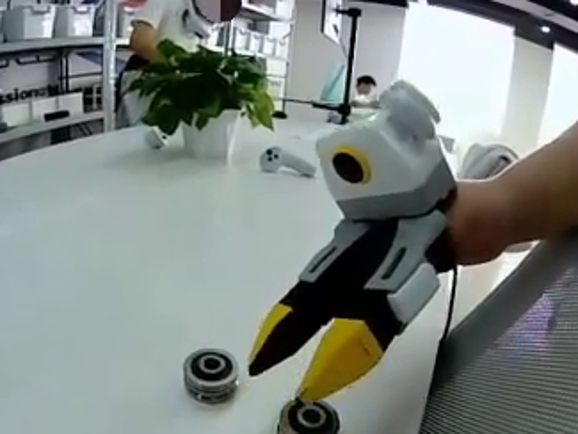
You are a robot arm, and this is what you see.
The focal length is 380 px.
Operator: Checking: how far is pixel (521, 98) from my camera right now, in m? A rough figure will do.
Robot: roughly 4.28 m
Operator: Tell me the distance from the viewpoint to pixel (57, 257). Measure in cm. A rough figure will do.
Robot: roughly 41 cm
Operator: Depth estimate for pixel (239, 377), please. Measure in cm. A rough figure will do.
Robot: roughly 27 cm
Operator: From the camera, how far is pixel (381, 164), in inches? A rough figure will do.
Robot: roughly 9 in
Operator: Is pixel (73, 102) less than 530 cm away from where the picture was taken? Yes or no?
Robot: yes
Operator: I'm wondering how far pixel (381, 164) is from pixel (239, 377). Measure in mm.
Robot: roughly 189 mm
